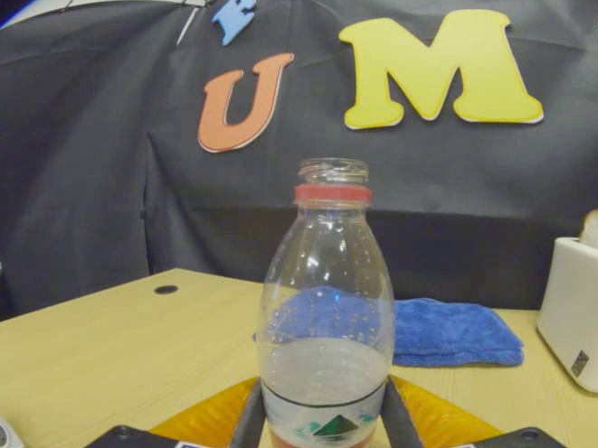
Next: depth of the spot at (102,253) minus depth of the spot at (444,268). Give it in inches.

How much farther the spot at (102,253) is than the spot at (444,268) from the camera: 18.7 in.

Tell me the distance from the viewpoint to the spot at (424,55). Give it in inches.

In this image, the depth of the spot at (424,55) is roughly 16.5 in.

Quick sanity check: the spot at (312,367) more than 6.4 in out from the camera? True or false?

false

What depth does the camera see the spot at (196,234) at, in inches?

The spot at (196,234) appears at a camera distance of 31.5 in.

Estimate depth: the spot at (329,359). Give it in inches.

The depth of the spot at (329,359) is 3.5 in.

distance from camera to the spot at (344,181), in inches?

The scene depth at the spot at (344,181) is 4.1 in.

